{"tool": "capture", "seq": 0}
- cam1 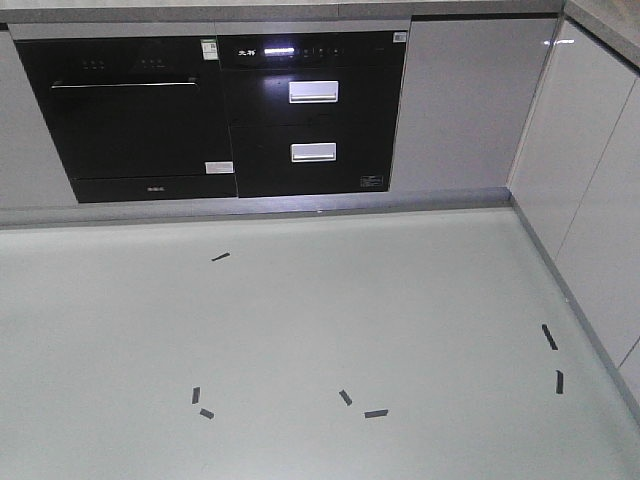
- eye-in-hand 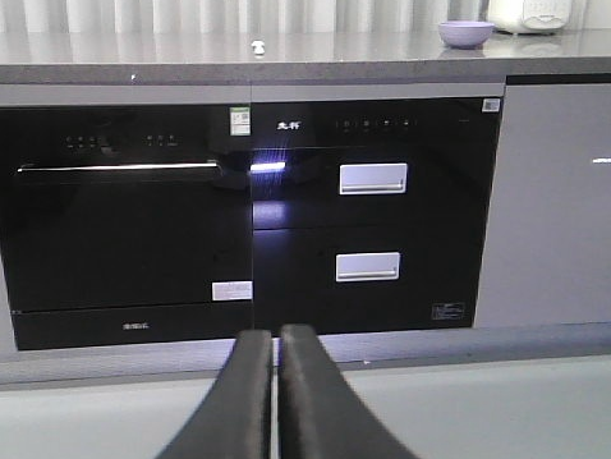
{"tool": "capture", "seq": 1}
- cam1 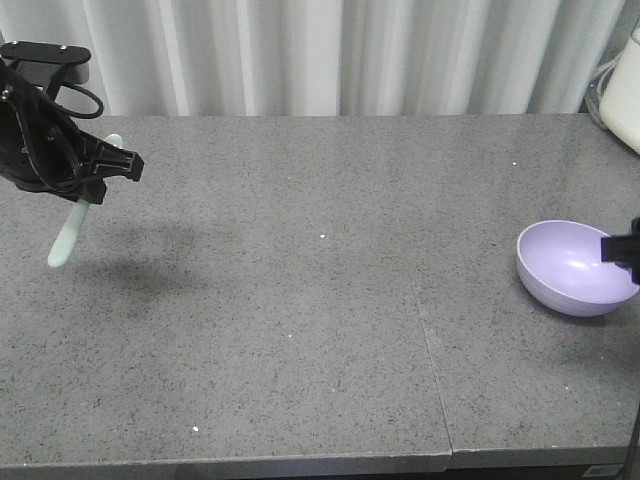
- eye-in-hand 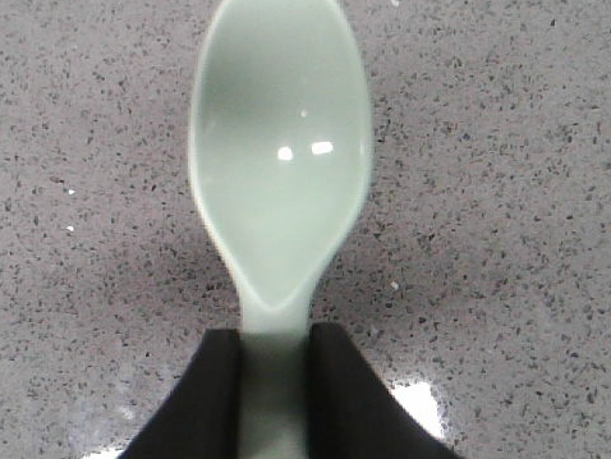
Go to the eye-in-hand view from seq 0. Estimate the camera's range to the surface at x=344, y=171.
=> The camera is 1.49 m from the surface at x=344, y=171.
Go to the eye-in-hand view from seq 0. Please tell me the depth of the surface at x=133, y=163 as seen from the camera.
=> Roughly 1.40 m from the viewpoint.
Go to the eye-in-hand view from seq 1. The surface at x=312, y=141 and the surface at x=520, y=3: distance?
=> Around 0.22 m, point to point.
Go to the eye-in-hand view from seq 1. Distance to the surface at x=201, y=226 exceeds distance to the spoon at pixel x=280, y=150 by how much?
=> That's about 0.16 m.
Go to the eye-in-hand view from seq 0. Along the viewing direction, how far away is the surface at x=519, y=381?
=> The depth is 1.75 m.
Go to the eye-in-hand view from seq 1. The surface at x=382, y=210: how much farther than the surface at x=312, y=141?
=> 0.17 m farther.
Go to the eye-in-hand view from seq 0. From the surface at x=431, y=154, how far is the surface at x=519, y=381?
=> It comes to 0.68 m.
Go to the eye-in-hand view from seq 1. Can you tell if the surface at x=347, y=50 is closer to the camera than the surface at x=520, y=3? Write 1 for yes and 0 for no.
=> 1
